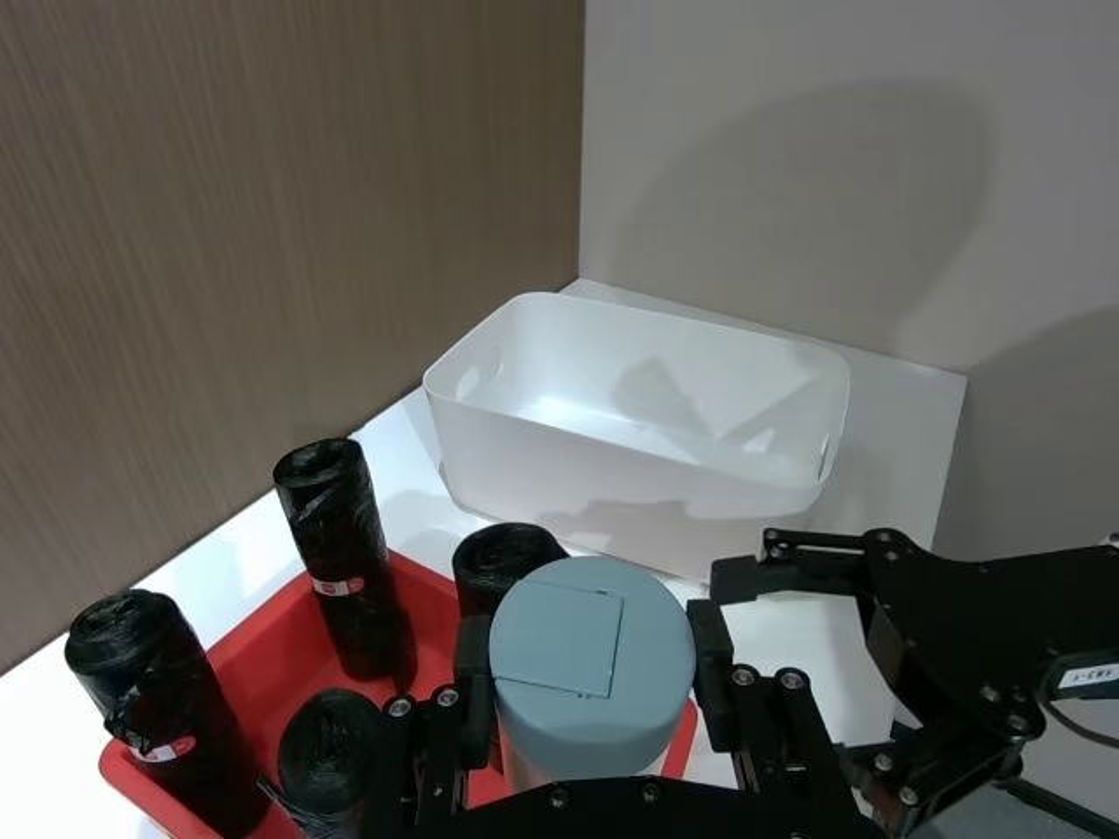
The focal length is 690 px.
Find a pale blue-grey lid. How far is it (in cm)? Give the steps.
Pixel: (584, 651)
Edge pixels: (494, 680), (695, 655)
Size in pixels = sqrt((695 - 494)**2 + (680 - 655)**2) = 203 px
Actual size ~ 4.9 cm
Distance = focal length * actual size / size in pixels = 690 * 4.9 / 203 = 16.7 cm
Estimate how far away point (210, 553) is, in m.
0.53
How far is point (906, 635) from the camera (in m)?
0.22
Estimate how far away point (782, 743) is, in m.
0.15
